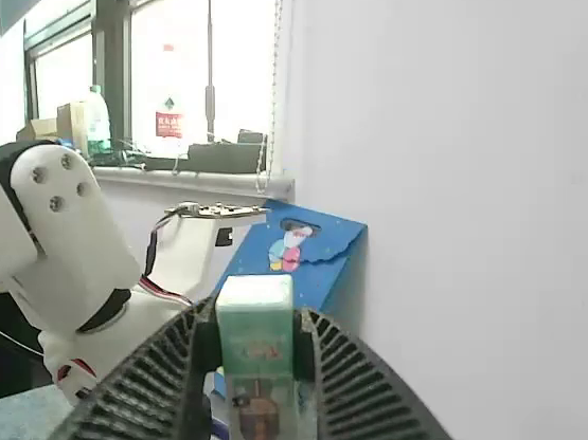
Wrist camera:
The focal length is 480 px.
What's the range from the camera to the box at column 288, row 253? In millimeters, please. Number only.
651
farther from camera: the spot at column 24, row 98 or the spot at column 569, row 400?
spot at column 24, row 98
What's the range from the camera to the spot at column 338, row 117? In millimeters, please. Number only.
643
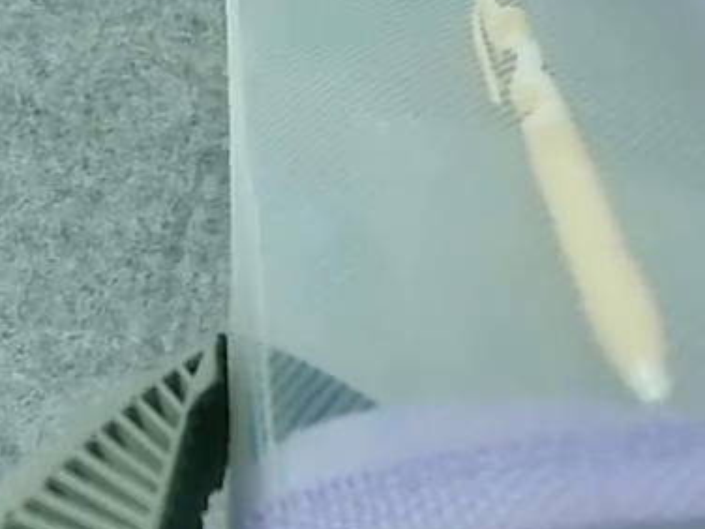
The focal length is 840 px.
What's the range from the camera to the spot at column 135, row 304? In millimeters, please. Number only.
252
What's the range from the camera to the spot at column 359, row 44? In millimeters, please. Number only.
230
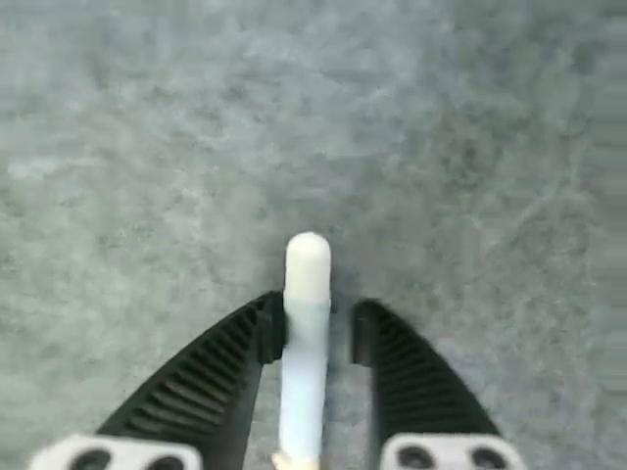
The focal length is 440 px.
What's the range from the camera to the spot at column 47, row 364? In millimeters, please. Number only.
123
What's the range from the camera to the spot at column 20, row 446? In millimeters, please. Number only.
131
